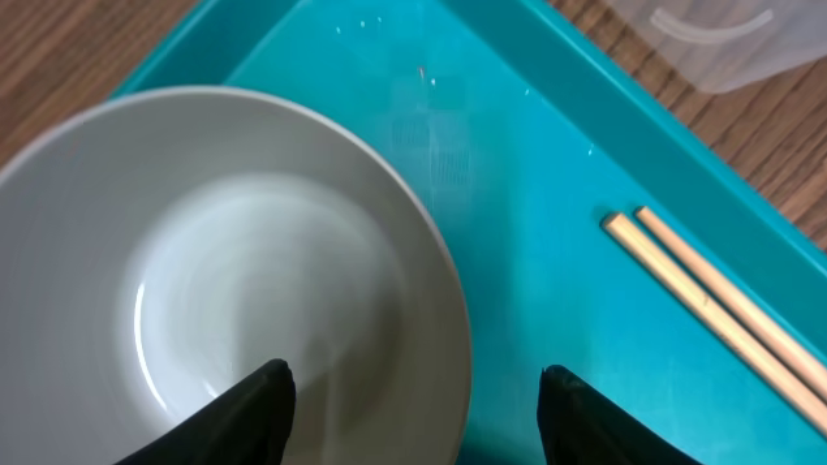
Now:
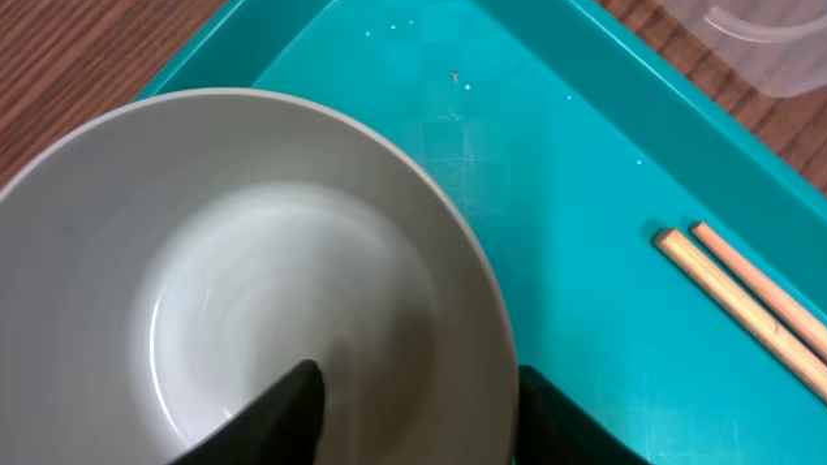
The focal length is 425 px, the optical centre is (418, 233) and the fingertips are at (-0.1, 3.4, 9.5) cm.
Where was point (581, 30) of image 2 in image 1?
[537, 31]
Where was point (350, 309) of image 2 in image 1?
[328, 293]
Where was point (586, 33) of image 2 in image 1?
[542, 34]
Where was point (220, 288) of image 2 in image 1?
[202, 274]
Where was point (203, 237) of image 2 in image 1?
[185, 226]
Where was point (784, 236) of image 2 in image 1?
[714, 218]
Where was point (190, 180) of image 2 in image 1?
[172, 172]
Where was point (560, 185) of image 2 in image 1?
[520, 174]
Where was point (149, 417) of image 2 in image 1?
[136, 396]
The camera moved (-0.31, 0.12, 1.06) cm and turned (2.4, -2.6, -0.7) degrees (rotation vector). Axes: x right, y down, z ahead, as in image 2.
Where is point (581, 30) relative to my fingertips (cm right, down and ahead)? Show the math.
Match in image 1: (537, 31)
Lens distortion: small
With the camera's turn undone = (537, 31) rotated by (-2.4, 2.6, 0.7) degrees = (558, 51)
Disparity in x = 558 - 581 = -23 px
Pixels from centre = 558 - 418 = 140 px
Depth = (focal length * move right - pixels from centre * move ahead) / disparity = (425 * (-0.31) - 140 * 1.06) / (-23) = (-131.75 - 148.4) / (-23) = -280.15 / (-23) = 12.2 cm
Right of the camera = (x - centre x) * depth / focal length = (581 - 418) * 12.2 / 425 = 4.7 cm
Down from the camera = (y - centre y) * depth / focal length = (30 - 233) * 12.2 / 425 = -5.8 cm
From the fingertips = (right, down, depth) - fingertips = (4.7, -5.8, 12.2) - (-0.1, 3.4, 9.5) = (4.8, -9.2, 2.7) cm
If I closed now, would that point be between the fingertips? no
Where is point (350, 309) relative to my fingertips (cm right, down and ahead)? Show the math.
Match in image 1: (328, 293)
Lens distortion: small
With the camera's turn undone = (328, 293) rotated by (-2.4, 2.6, 0.7) degrees = (347, 310)
Disparity in x = 347 - 350 = -3 px, too small to triangulate
Depth ~ 12.3 cm
Right of the camera = (x - centre x) * depth / focal length = (350 - 418) * 12.3 / 425 = -2.0 cm
Down from the camera = (y - centre y) * depth / focal length = (309 - 233) * 12.3 / 425 = 2.2 cm
From the fingertips = (right, down, depth) - fingertips = (-2.0, 2.2, 12.3) - (-0.1, 3.4, 9.5) = (-1.9, -1.2, 2.8) cm
If I closed now, would that point be between the fingertips? no
